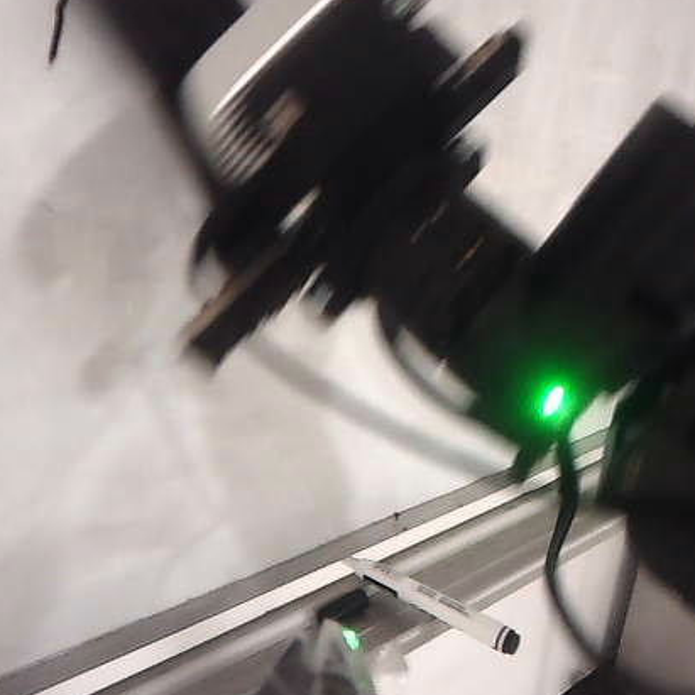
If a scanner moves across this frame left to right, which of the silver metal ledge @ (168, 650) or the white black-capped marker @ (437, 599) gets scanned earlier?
the silver metal ledge
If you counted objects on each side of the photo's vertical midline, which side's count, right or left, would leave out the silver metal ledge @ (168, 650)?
right
